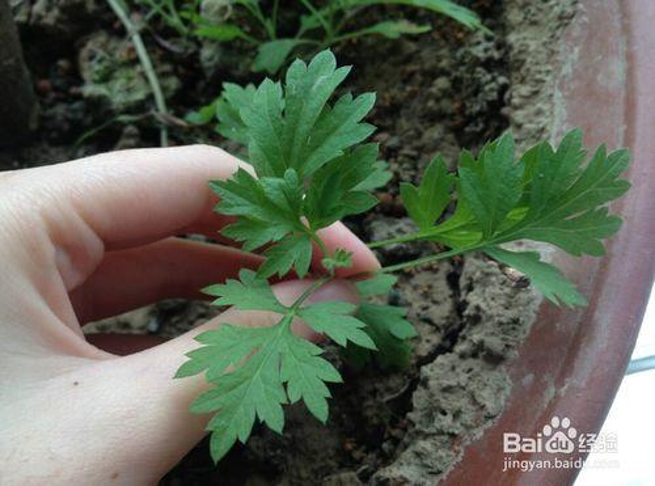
Is the camera more than 100 millimetres away from the green leaf @ (262, 375)? (yes/no)
yes
Is the plant cutting @ (342, 185) more distant from the camera than 100 millimetres? (yes/no)
yes
Relative to the camera, is pixel (574, 60) nearer than pixel (499, 155)? (yes/no)
no
